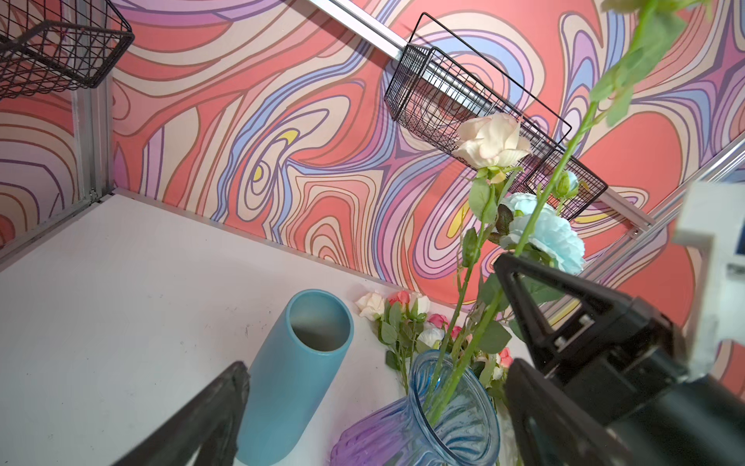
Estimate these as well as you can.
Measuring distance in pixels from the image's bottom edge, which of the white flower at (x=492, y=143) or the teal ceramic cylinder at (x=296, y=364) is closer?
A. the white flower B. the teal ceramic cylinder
B
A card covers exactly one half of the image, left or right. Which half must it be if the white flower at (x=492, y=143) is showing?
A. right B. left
B
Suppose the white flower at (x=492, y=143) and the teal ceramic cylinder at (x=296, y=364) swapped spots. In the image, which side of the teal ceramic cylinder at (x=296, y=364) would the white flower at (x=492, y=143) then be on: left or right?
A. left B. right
A
